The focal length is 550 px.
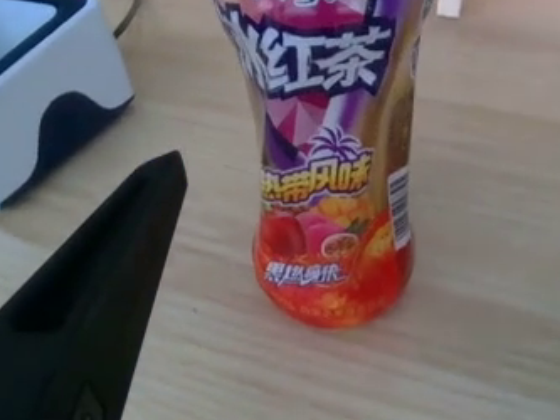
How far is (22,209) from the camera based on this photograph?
30.1 cm

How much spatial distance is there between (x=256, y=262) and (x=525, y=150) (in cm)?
17.1

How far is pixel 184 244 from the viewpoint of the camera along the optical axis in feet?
0.885

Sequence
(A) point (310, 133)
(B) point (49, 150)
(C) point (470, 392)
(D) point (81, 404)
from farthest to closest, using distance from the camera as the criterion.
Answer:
(B) point (49, 150), (C) point (470, 392), (A) point (310, 133), (D) point (81, 404)

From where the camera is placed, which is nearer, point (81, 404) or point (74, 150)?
point (81, 404)

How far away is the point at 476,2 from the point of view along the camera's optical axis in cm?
43.3

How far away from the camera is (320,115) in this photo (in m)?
0.150

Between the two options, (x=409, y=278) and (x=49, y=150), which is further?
(x=49, y=150)

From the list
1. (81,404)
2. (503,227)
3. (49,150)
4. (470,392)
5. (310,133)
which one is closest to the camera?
(81,404)

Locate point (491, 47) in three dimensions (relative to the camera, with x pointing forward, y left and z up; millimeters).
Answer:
(376, -152, 116)

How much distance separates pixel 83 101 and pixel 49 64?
0.029 metres

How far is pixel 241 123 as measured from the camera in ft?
1.108

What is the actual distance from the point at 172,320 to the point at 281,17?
15.0 cm

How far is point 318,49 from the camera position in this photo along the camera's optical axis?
5.24 inches

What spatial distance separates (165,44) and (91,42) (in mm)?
110

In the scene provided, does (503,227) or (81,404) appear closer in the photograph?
(81,404)

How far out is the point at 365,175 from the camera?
6.53 inches

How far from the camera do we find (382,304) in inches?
8.33

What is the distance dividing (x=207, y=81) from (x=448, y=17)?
19.3 centimetres

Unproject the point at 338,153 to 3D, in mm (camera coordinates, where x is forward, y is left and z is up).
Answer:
(160, -17, 16)

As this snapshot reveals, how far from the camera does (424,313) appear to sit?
225 millimetres

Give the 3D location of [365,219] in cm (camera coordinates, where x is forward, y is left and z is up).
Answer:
(18.0, -2.8, -0.3)

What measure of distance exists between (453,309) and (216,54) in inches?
10.40
